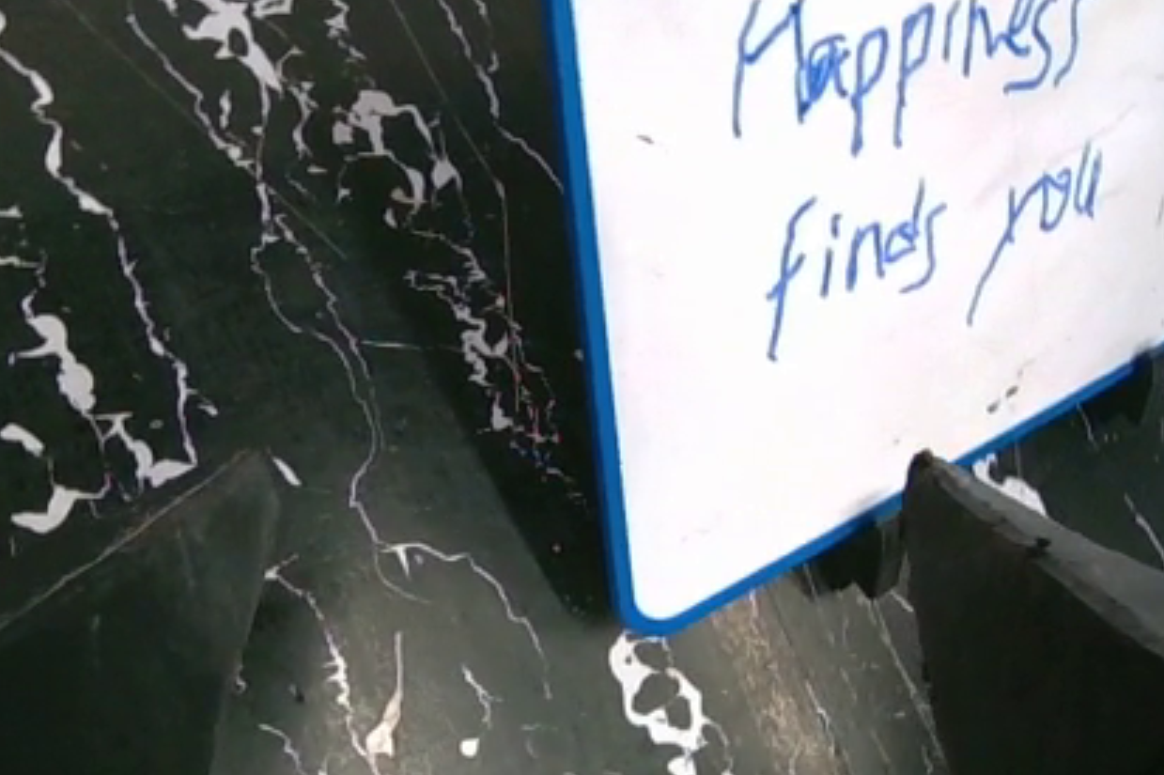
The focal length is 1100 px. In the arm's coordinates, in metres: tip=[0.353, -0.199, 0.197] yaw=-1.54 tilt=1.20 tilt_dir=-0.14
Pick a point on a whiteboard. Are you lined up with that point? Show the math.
Whiteboard: at (914, 88)
Going straight down, the gripper lands at: (316, 582)
Error right in the image ≈ 0.131 m
Error up in the image ≈ 0.130 m
Image right, in the arm's axes = (cos(yaw), sin(yaw)) = (cos(-1.54), sin(-1.54)) = (0.031, -1.000)
Image up, in the arm's axes = (-sin(yaw), cos(yaw)) = (1.000, 0.031)
Move = error right × image right + error up × image up = 0.131 × (0.031, -1.000) + 0.130 × (1.000, 0.031) = (0.134, -0.127) m
New position = tip + move = (0.353, -0.199) + (0.134, -0.127) = (0.487, -0.326) m
Distance to move = √(0.134² + (-0.127)²) = 0.185 m
Lined up (within 0.02 m)? 0.185 ≥ 0.02, so no
